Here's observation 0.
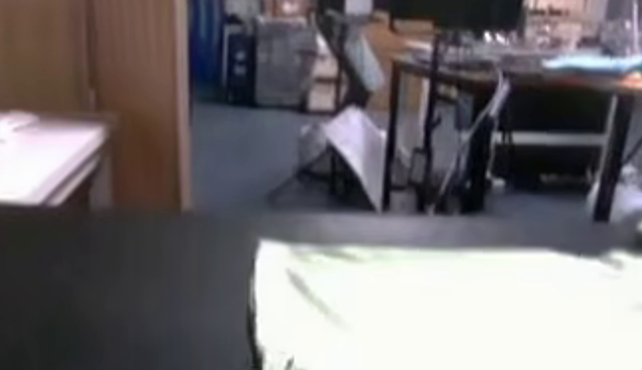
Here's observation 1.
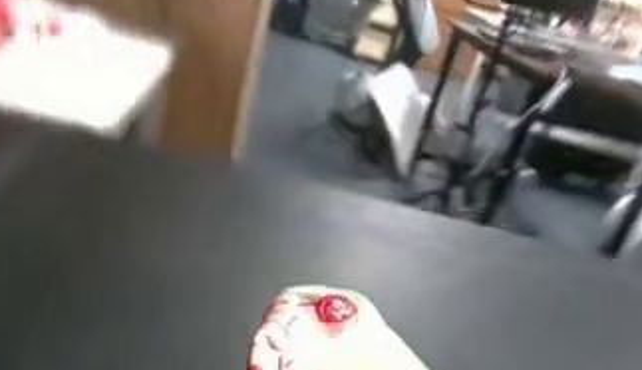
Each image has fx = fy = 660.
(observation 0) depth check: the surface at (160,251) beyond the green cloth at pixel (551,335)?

yes

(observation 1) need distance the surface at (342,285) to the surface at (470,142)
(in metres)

1.93

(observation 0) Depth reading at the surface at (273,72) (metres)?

6.45

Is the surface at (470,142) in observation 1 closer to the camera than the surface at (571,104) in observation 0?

yes

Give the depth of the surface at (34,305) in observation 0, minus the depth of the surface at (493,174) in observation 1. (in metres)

-2.01

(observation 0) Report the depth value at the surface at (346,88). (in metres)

4.09

